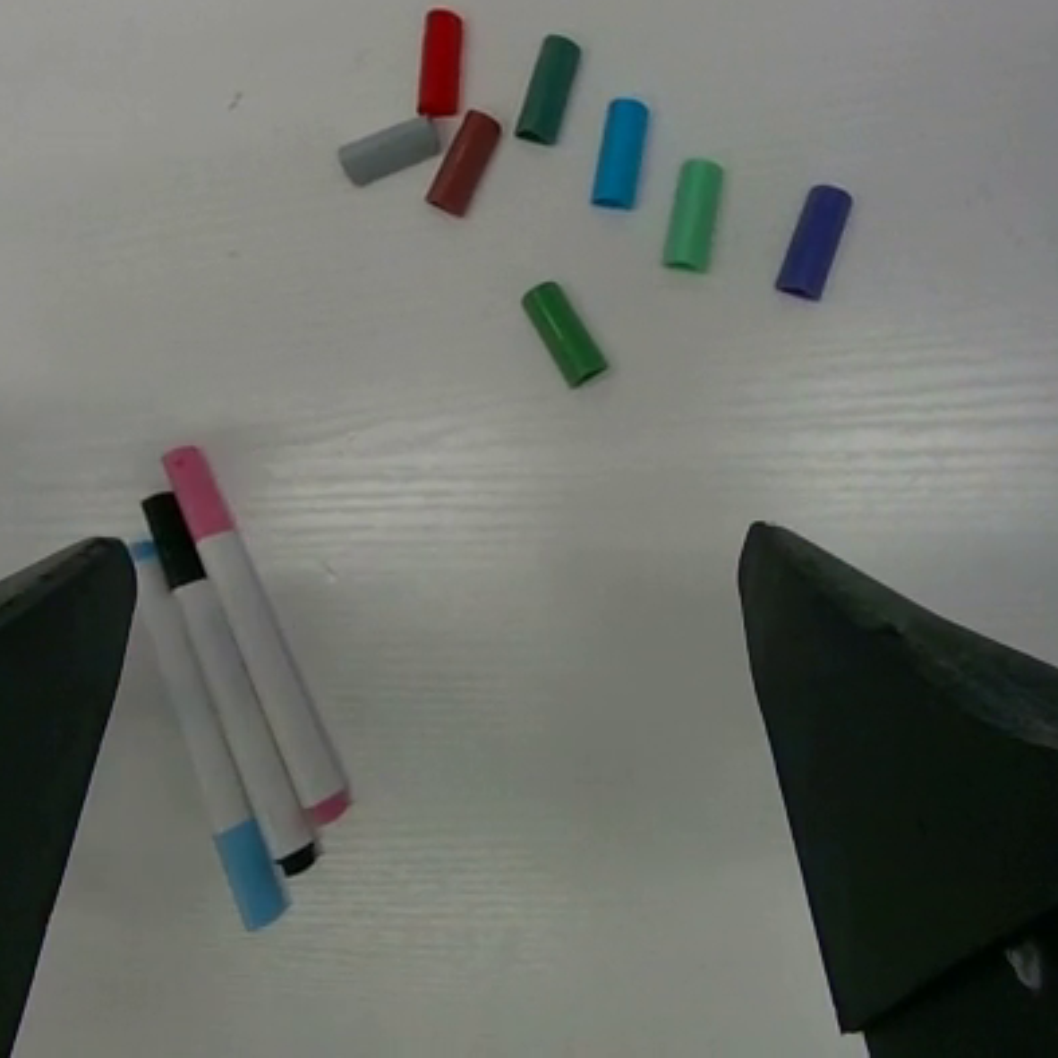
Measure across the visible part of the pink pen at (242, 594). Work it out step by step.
Actual size ≈ 12.2 cm
Opposite edges: (183, 446), (334, 819)
Size in the image = √((334 − 183)² + (819 − 446)²) = 402 px
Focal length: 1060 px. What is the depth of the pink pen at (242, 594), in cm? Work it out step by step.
Distance = focal length × actual size / size in the image = 1060 × 12.2 / 402 = 32.2 cm
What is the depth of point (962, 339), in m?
0.287
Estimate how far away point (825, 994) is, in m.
0.280
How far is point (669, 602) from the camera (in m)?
0.299
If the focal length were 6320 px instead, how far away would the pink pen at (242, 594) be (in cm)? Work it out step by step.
Distance = focal length × actual size / size in the image = 6320 × 12.2 / 402 = 191.8 cm
